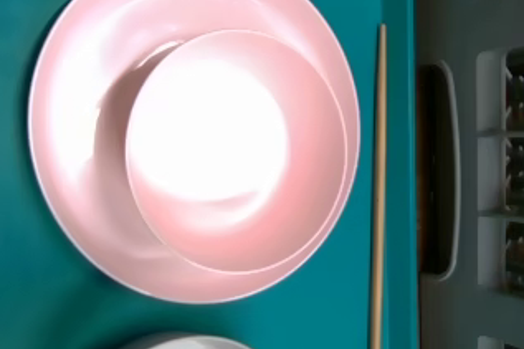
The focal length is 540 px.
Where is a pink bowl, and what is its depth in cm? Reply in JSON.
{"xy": [237, 159], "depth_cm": 31.2}
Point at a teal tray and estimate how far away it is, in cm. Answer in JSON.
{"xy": [9, 315], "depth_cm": 26.6}
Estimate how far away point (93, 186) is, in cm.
27.0
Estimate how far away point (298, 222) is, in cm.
30.4
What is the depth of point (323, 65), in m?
0.317
